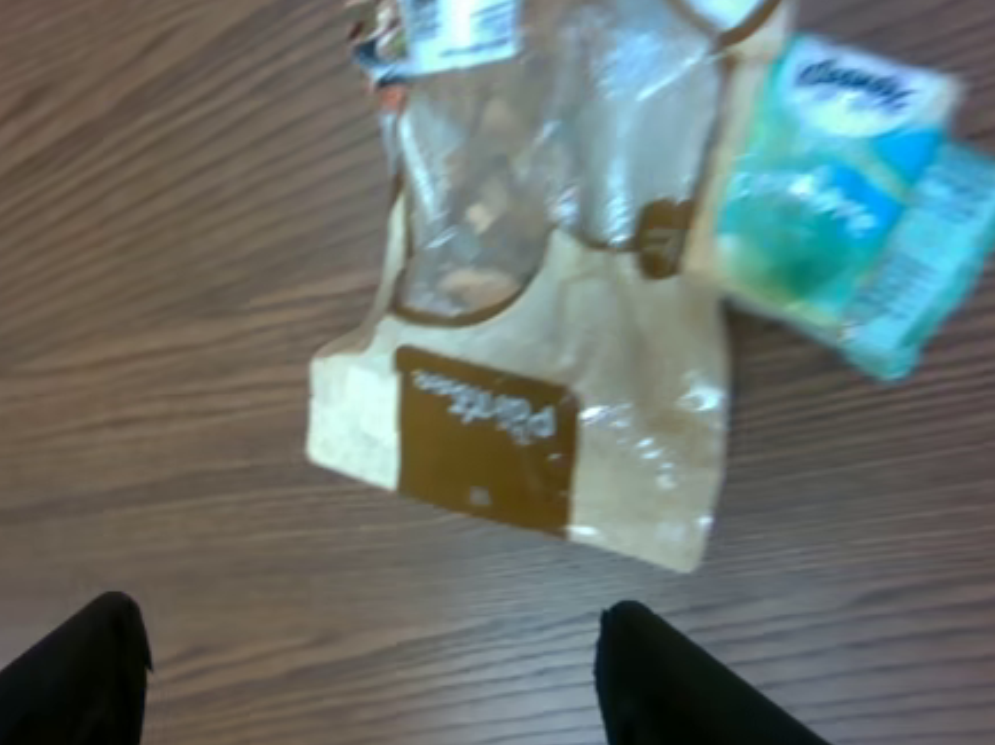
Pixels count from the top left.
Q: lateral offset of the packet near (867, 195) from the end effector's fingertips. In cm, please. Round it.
13 cm to the right
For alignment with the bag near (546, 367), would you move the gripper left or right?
Right
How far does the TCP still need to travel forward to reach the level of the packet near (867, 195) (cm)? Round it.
13 cm
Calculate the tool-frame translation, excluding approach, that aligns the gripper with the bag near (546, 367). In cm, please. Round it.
5 cm to the right and 3 cm down
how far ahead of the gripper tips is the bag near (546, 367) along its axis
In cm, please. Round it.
15 cm
